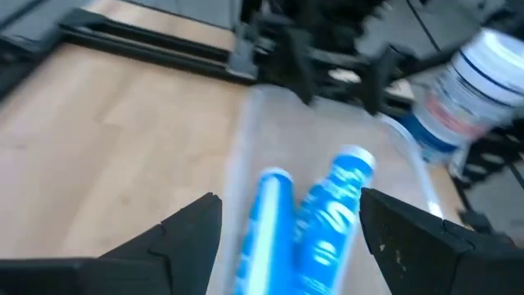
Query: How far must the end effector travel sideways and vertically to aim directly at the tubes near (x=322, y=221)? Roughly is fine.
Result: Right: 5 cm / down: 11 cm
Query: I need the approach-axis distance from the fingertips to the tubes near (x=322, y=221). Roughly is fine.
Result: 14 cm
